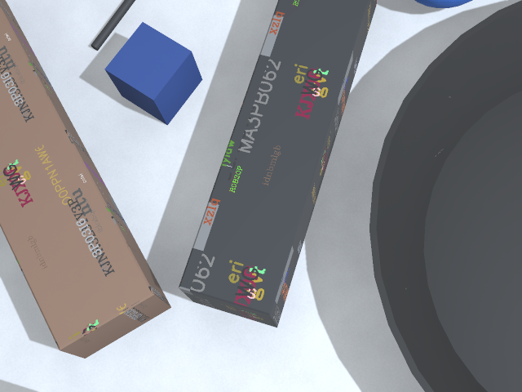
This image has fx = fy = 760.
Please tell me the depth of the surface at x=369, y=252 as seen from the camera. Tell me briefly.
Relative to the camera, the surface at x=369, y=252 sits at a depth of 36.9 centimeters.
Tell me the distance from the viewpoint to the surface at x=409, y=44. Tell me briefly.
In camera coordinates, the surface at x=409, y=44 has a depth of 40.0 centimeters.
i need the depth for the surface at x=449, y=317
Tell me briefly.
The surface at x=449, y=317 is at a depth of 35.2 centimeters.
